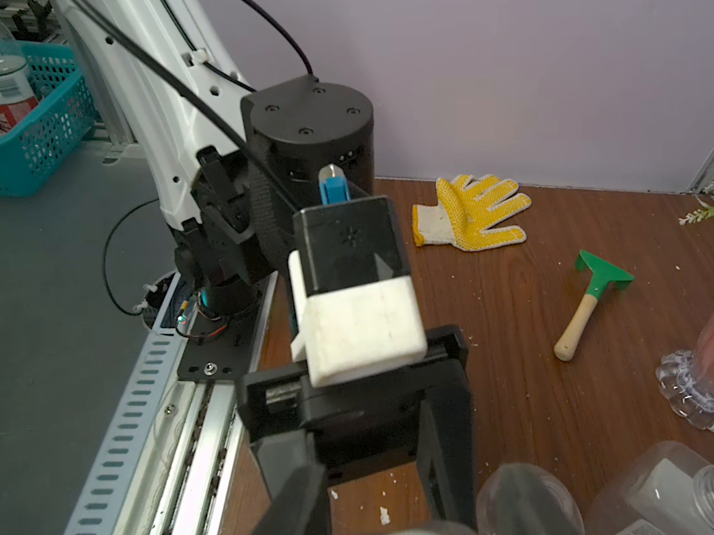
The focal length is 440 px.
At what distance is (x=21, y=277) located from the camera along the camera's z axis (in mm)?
591

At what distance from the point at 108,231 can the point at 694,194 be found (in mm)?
952

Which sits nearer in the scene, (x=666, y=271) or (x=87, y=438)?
(x=87, y=438)

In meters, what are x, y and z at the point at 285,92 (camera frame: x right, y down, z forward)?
(-0.039, -0.094, 0.250)

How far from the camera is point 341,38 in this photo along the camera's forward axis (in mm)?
606

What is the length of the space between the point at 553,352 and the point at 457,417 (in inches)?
15.08

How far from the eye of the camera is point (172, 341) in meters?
0.531

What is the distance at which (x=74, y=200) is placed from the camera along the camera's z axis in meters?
0.687

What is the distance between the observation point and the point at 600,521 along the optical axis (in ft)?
1.206

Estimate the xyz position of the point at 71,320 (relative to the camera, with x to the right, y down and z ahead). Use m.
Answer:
(-0.335, 0.056, 0.552)

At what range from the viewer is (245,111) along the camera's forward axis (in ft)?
0.804

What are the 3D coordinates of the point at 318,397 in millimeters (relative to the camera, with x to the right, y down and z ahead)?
(-15, 50, 188)

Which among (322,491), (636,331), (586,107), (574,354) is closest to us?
(322,491)

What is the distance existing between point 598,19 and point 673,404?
47.1cm

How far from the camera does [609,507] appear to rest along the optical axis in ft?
1.161

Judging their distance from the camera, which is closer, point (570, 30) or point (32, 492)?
point (32, 492)

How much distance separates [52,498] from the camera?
43.2cm

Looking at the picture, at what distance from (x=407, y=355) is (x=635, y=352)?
0.507 meters

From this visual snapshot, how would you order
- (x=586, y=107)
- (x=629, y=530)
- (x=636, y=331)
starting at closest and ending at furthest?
(x=629, y=530)
(x=636, y=331)
(x=586, y=107)

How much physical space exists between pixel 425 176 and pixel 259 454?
2.053ft

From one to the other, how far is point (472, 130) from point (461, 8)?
0.575 ft

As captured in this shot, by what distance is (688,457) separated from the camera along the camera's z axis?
0.990 ft

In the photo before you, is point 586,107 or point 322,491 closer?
point 322,491
